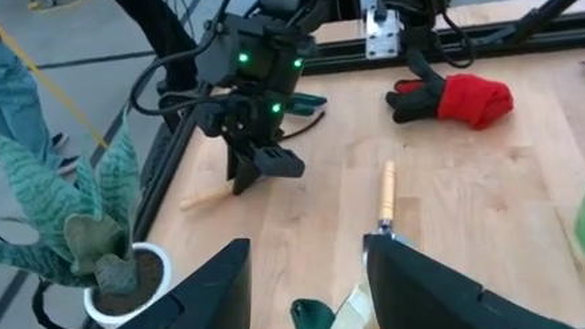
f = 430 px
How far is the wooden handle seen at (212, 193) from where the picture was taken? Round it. roughly 58 centimetres
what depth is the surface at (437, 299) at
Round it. roughly 7 centimetres
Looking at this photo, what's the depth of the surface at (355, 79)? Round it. roughly 73 centimetres
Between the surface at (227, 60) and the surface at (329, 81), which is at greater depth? the surface at (329, 81)
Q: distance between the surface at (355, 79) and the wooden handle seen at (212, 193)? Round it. roughly 32 centimetres
